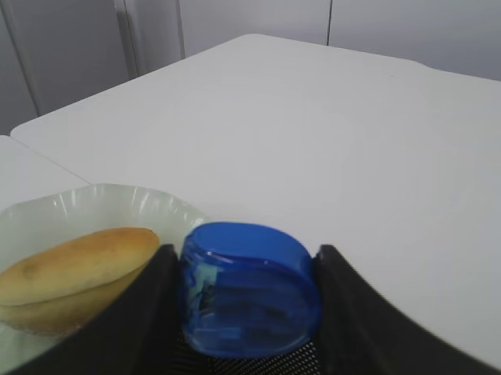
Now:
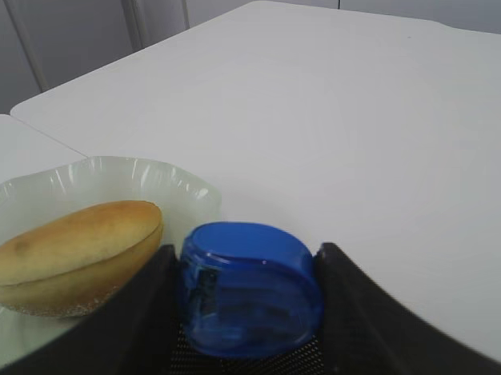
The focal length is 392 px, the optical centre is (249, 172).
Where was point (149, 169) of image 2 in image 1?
[148, 197]
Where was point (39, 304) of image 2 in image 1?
[42, 324]
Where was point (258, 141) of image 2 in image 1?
[249, 171]
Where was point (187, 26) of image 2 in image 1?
[183, 56]
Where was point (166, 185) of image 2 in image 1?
[164, 212]
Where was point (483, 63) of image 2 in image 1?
[460, 105]
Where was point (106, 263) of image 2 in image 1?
[107, 286]
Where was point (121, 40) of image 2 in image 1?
[117, 64]
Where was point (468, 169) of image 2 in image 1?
[443, 205]
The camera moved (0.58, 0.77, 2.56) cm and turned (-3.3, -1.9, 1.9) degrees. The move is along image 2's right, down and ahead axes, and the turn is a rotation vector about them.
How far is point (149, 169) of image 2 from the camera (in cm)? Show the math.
Same point in image 1: (148, 197)
Lens distortion: small
Without the rotation = (148, 197) rotated by (3.3, 1.9, -1.9) degrees = (162, 177)
Shift in x = 162 - 149 = 13 px
Pixels from centre = 162 - 249 = -87 px
Depth = (focal length * move right - pixels from centre * move ahead) / shift = (392 * 0.58 - (-87) * 2.56) / 13 = (227.36 - (-222.72)) / 13 = 450.08 / 13 = 34.6 cm
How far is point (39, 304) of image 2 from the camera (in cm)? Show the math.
Same point in image 1: (42, 324)
Lens distortion: small
Without the rotation = (42, 324) rotated by (3.3, 1.9, -1.9) degrees = (67, 303)
Shift in x = 67 - 39 = 28 px
Pixels from centre = 67 - 249 = -182 px
Depth = (focal length * move right - pixels from centre * move ahead) / shift = (392 * 0.58 - (-182) * 2.56) / 28 = (227.36 - (-465.92)) / 28 = 693.28 / 28 = 24.8 cm
